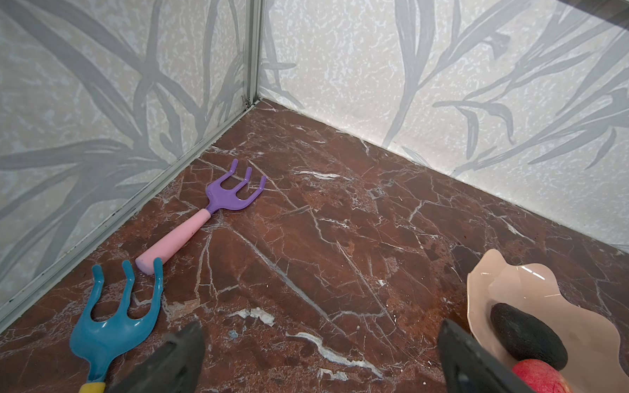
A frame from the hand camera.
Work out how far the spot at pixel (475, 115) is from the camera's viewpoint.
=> 54.9 centimeters.
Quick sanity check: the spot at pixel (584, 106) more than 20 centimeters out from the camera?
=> Yes.
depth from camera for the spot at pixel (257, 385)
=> 25.0 centimeters.
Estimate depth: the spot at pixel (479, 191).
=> 60.0 centimeters.
